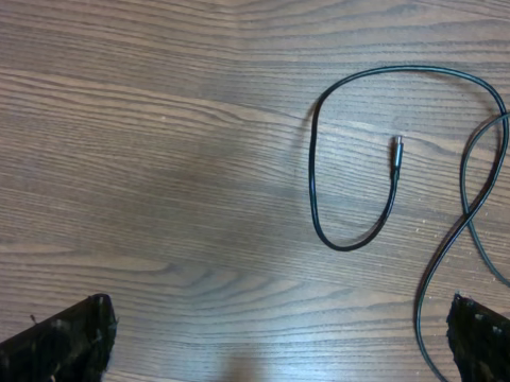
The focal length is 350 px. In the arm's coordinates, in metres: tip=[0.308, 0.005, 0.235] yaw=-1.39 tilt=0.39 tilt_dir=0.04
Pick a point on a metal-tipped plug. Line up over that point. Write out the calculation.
Metal-tipped plug: at (397, 149)
Going straight down, the gripper lands at: (270, 207)
Gap right in the picture: about 0.122 m
Gap up in the picture: about 0.058 m
Picture right, in the arm's axes = (cos(yaw), sin(yaw)) = (cos(-1.39), sin(-1.39)) = (0.180, -0.984)
Picture up, in the arm's axes = (-sin(yaw), cos(yaw)) = (0.984, 0.180)
Move = gap right * picture right + gap up * picture up = 0.122 * (0.180, -0.984) + 0.058 * (0.984, 0.180) = (0.079, -0.110) m
Goal = tip + move = (0.308, 0.005) + (0.079, -0.110) = (0.387, -0.105) m
Length of the move = sqrt(0.079^2 + (-0.110)^2) = 0.135 m
Lined up to begin with (within 0.02 m)? 0.135 >= 0.02, so no
